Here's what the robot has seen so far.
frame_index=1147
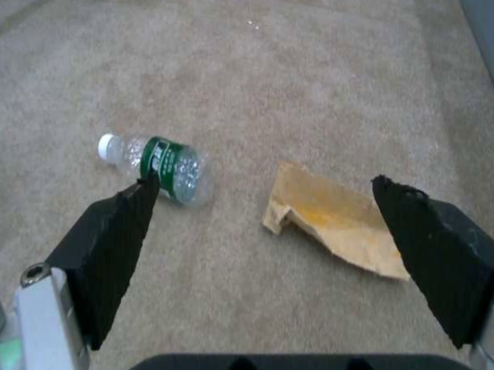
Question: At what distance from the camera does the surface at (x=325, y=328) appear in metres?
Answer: 0.298 meters

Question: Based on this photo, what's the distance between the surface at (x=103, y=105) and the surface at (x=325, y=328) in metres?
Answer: 0.459 meters

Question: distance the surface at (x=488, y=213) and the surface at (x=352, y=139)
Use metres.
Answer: 0.205 meters

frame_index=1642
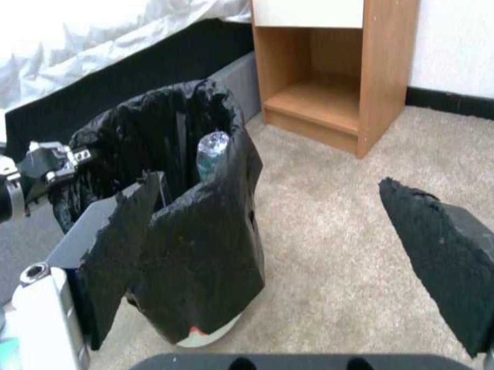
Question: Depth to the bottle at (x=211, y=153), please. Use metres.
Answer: 0.375 meters

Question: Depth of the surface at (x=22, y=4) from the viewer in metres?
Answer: 0.518 meters

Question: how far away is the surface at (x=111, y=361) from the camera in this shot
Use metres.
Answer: 0.498 meters

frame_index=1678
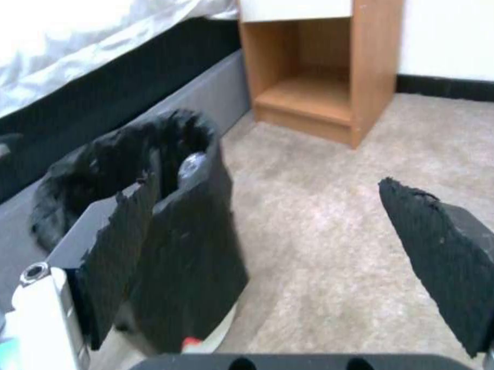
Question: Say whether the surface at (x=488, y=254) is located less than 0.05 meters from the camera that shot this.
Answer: no

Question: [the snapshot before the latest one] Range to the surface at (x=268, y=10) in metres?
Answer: 0.806 meters

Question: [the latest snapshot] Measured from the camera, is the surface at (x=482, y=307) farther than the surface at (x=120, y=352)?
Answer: no

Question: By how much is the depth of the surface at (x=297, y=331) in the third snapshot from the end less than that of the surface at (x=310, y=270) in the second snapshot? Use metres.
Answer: 0.256 meters

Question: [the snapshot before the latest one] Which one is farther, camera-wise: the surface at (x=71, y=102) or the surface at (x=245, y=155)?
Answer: the surface at (x=71, y=102)

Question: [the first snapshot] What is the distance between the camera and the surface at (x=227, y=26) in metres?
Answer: 0.645 meters

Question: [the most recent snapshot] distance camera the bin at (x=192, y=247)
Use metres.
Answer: 0.351 meters

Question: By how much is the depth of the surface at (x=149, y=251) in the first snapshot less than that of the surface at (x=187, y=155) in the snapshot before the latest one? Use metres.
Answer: 0.156 meters

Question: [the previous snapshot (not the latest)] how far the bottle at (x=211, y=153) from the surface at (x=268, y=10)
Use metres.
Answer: 0.578 meters

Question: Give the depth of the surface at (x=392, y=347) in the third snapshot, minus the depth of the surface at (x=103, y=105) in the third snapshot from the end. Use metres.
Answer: -0.071 meters

